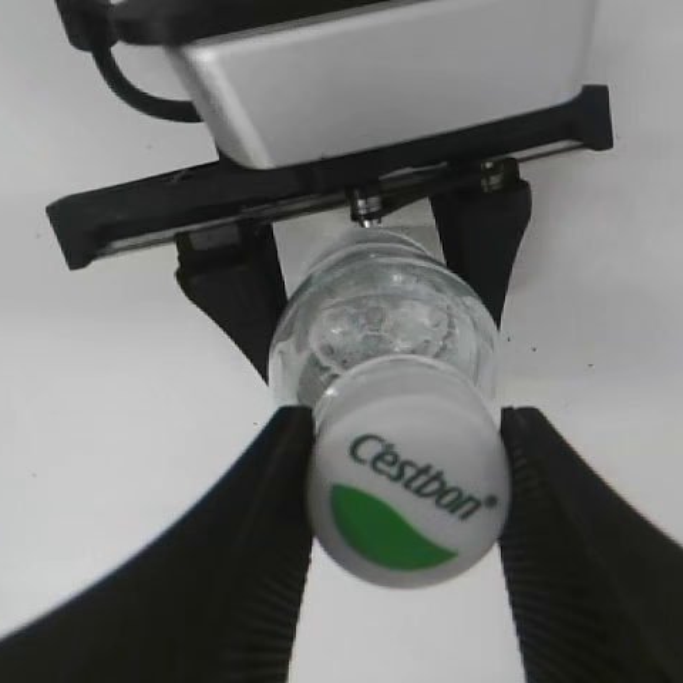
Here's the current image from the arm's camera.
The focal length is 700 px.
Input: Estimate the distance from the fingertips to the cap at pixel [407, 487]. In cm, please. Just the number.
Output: 2
